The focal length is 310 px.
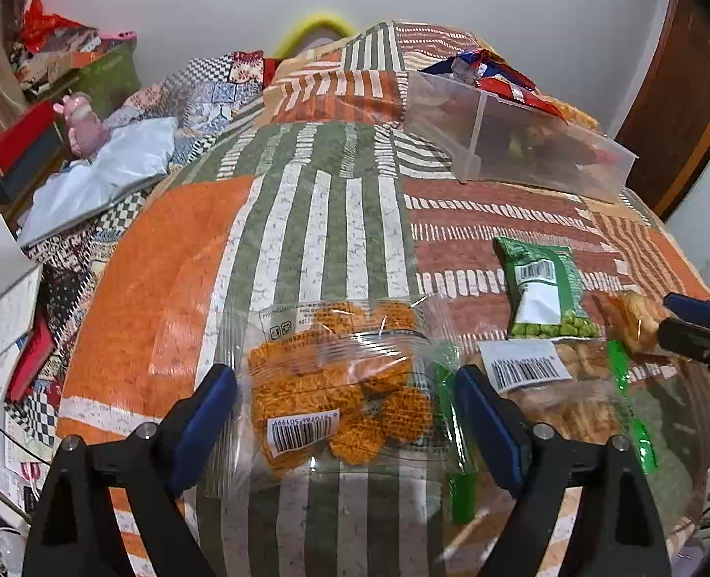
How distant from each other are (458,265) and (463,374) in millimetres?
84

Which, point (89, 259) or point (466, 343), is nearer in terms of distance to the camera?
point (466, 343)

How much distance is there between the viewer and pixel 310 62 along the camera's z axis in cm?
60.6

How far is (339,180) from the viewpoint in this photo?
0.214 meters

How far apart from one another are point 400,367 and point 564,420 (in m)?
0.069

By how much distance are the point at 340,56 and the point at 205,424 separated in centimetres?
59.0

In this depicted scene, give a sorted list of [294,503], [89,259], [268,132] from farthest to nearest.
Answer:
[89,259] → [268,132] → [294,503]

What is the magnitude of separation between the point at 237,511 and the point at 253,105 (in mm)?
507

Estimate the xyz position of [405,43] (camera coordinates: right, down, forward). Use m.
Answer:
(0.102, -0.472, 0.439)

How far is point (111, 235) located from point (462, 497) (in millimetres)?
565

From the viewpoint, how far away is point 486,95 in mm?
172

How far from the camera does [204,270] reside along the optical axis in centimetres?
14.5

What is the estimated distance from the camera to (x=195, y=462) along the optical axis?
2.65 inches

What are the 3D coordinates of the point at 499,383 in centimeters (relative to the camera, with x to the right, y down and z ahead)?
(5.6, 3.6, 10.3)

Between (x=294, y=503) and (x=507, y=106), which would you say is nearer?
(x=294, y=503)

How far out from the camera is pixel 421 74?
0.258 meters

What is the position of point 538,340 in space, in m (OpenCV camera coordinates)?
(0.084, 0.024, 0.119)

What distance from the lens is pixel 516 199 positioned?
0.718ft

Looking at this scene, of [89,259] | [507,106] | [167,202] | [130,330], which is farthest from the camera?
[89,259]

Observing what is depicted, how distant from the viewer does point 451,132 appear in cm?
22.9

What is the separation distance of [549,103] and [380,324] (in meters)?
0.239

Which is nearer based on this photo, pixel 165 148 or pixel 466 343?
pixel 466 343

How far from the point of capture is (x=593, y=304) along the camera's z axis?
15.2cm
